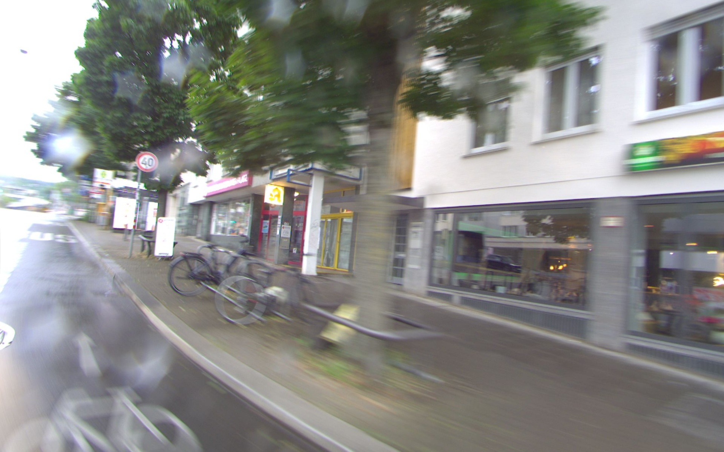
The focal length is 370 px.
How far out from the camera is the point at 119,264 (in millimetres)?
9961

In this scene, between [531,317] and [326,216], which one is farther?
[326,216]

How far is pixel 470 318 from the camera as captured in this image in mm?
8262

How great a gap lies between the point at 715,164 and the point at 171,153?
13.9m

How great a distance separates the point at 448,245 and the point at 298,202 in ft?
27.3

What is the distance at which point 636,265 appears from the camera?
21.8 feet

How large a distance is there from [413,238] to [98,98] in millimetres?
10011

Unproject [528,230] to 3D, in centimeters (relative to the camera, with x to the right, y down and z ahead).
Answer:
(548, -18, 1238)

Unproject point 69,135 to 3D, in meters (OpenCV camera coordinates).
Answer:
(-22.26, -7.38, 28.13)

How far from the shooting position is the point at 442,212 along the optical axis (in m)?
10.4

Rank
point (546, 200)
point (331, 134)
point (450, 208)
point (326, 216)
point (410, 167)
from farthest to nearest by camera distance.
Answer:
point (326, 216)
point (410, 167)
point (450, 208)
point (546, 200)
point (331, 134)

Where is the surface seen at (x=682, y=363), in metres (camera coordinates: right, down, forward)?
(5.15, 1.99, 6.01)

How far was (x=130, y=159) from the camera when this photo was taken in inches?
510

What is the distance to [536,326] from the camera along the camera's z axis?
799 centimetres

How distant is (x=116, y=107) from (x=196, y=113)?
7.91 meters

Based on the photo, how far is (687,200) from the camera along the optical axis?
6.15 meters

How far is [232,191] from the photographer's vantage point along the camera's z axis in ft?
61.6

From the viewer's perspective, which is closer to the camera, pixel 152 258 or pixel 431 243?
pixel 431 243

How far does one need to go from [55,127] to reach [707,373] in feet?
124

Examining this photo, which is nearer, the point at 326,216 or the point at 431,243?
the point at 431,243

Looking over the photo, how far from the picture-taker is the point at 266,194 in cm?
1517

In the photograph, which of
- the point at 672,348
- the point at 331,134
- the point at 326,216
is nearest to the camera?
the point at 331,134

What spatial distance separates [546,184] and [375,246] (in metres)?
5.54
